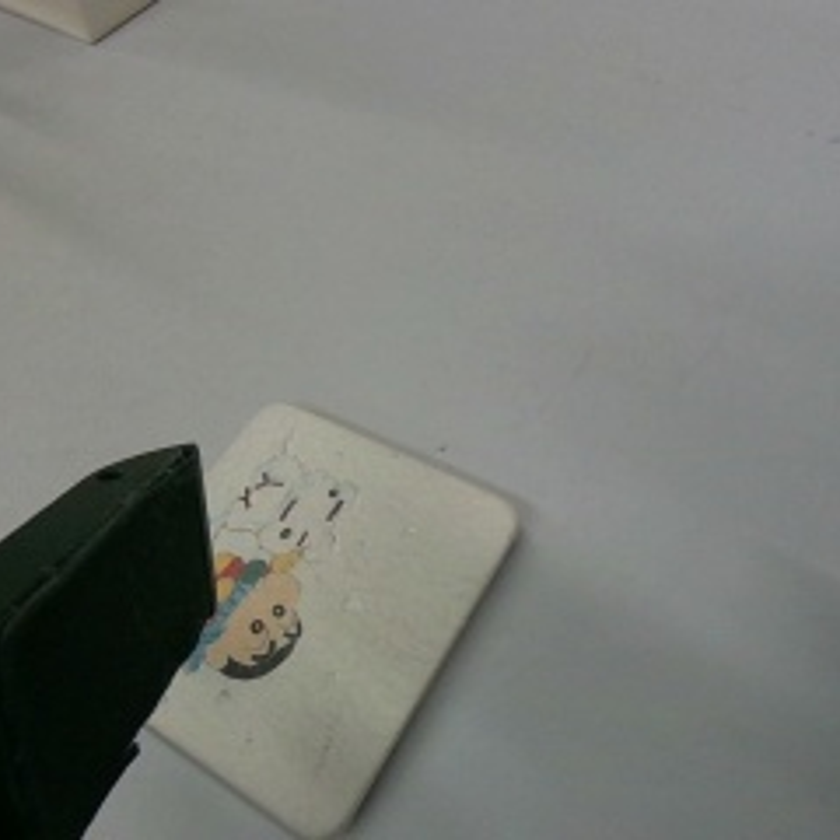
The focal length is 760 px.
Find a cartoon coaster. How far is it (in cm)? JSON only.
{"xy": [358, 540], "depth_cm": 13.1}
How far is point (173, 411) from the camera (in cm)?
15.8
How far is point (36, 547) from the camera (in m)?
0.067
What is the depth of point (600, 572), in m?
0.125
